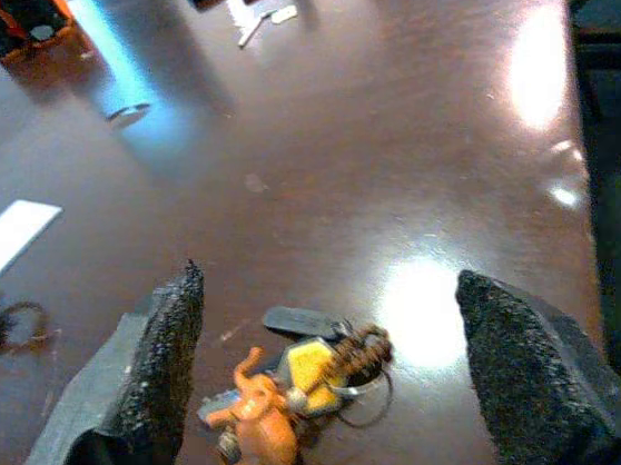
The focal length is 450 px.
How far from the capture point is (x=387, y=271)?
166 mm

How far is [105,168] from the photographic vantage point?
12.05 inches

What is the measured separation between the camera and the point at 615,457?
67 mm

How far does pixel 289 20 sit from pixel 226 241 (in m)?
0.24

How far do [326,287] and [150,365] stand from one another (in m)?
0.10

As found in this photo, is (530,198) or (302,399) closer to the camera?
(302,399)

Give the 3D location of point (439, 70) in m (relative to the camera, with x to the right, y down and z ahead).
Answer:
(0.067, -0.085, 0.244)

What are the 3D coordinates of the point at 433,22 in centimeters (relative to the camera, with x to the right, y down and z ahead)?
(7.5, -12.8, 28.3)

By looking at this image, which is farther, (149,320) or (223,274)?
(223,274)

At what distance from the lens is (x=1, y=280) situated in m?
0.25

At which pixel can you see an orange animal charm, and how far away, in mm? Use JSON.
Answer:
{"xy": [272, 402], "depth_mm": 137}

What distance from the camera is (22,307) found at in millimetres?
226

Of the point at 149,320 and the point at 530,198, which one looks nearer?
the point at 149,320

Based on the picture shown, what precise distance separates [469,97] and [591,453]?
0.600 feet

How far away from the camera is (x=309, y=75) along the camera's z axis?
0.960 feet

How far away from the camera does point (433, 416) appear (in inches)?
5.01

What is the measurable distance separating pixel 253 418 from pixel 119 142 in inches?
10.17

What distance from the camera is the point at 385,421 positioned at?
5.14 inches
